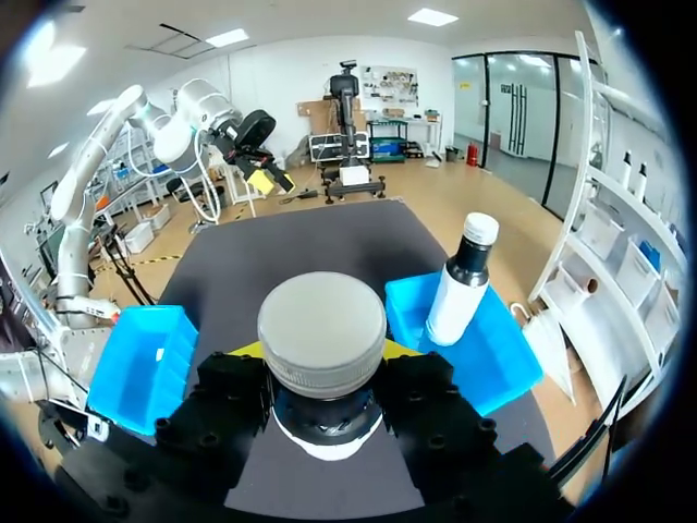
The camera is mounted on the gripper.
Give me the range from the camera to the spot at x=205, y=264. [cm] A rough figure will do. 52 centimetres
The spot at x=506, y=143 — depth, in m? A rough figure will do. 2.56 metres
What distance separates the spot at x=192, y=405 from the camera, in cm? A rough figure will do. 5 centimetres
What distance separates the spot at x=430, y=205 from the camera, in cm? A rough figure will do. 229 centimetres
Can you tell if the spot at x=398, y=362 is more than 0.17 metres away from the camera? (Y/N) N
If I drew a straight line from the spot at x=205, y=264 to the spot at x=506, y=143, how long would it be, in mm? 4076 millimetres
